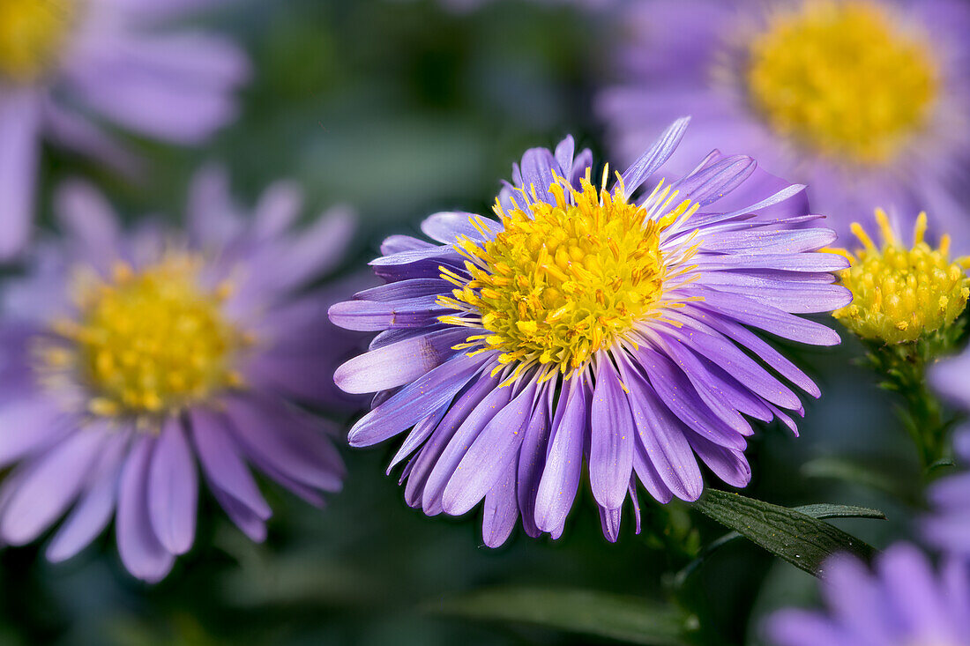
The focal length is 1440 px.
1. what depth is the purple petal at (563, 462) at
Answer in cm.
8.2 cm.
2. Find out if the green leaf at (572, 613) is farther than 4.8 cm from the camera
Yes.
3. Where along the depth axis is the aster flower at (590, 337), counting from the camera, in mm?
88 mm.
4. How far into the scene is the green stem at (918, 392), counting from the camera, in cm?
8.9 cm.
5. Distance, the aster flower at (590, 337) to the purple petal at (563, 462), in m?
0.010 m.
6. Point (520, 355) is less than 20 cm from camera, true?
Yes.
